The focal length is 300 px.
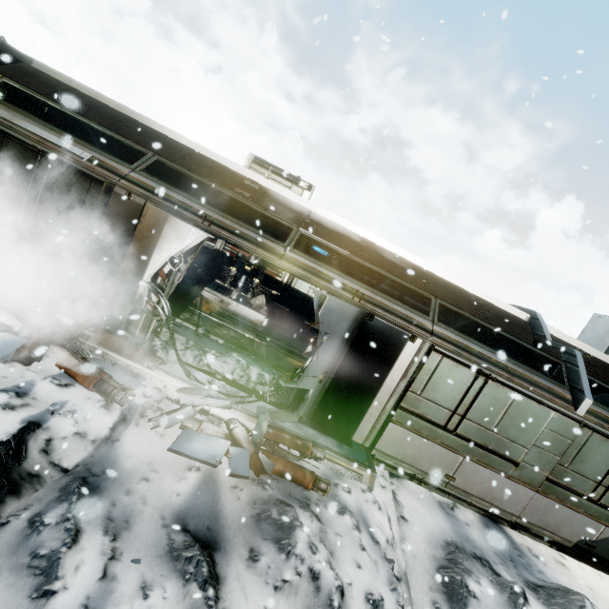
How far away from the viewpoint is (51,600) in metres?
2.53

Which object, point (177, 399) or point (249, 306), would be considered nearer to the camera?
point (177, 399)

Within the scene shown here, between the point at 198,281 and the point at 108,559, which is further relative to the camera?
the point at 198,281

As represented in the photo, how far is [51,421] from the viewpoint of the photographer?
3938 mm

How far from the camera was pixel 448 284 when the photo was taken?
8.72 metres

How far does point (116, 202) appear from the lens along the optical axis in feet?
20.0

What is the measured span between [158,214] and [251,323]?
290 inches

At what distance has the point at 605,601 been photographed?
6.03 meters

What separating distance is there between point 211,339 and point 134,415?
14.6 ft

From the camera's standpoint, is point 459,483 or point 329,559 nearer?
point 329,559

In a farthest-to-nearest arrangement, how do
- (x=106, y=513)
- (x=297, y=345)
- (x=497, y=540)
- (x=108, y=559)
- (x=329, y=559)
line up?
(x=297, y=345), (x=497, y=540), (x=329, y=559), (x=106, y=513), (x=108, y=559)

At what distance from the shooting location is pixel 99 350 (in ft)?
18.3

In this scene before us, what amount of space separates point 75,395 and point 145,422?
106 cm

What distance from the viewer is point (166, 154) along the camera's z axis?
7.83 meters

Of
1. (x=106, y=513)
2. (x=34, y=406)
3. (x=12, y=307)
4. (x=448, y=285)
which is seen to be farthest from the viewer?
(x=448, y=285)

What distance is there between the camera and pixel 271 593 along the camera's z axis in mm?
3256

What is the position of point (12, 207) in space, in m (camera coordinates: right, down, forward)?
(-5.69, -1.88, 5.94)

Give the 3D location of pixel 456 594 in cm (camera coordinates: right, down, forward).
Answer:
(230, 440, 462)

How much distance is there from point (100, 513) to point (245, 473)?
5.96ft

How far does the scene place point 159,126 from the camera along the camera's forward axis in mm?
8539

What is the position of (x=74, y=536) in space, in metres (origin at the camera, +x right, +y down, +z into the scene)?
(-2.22, 2.24, 2.94)

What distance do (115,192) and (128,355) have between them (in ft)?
10.7

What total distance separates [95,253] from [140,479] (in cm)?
458
